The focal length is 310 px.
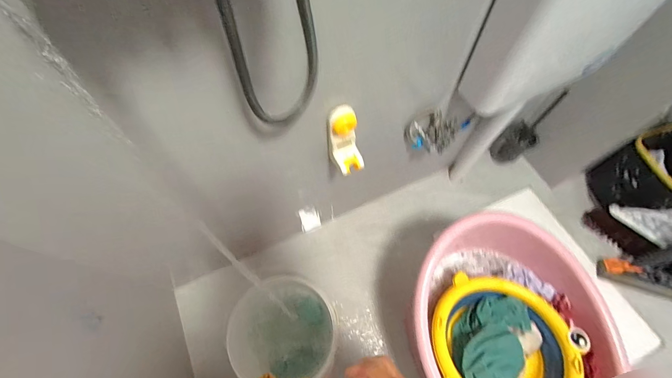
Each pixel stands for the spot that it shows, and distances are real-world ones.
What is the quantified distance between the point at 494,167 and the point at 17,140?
4.094 feet

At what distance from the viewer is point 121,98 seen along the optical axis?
389 mm

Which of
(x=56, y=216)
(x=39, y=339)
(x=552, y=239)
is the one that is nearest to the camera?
(x=39, y=339)

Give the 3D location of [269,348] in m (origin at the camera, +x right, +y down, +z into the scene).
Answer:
(-0.174, 0.417, 0.797)

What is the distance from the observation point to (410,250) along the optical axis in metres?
1.070

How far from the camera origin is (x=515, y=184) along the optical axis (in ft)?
3.709

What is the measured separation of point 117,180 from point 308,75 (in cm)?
43.3

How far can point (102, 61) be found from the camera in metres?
0.351

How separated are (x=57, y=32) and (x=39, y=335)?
441 millimetres

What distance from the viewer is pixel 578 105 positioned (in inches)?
39.91

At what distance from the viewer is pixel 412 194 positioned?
111.8 centimetres

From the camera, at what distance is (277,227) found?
3.331 feet

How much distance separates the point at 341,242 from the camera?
3.464ft

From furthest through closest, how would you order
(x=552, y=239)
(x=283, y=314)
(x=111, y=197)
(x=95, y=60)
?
1. (x=283, y=314)
2. (x=552, y=239)
3. (x=111, y=197)
4. (x=95, y=60)

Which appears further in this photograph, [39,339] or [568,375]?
[568,375]

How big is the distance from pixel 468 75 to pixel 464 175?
55.4 centimetres

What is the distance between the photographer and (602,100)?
952 mm

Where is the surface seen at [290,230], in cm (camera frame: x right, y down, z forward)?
(-15.4, 14.1, 103.4)

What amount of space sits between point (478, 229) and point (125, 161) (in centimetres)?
86.1

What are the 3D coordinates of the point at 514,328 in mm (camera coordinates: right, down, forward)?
(400, 313, 695)

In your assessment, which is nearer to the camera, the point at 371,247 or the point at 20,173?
the point at 20,173

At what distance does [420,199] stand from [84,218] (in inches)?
38.31

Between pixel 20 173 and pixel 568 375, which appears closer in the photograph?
pixel 20 173
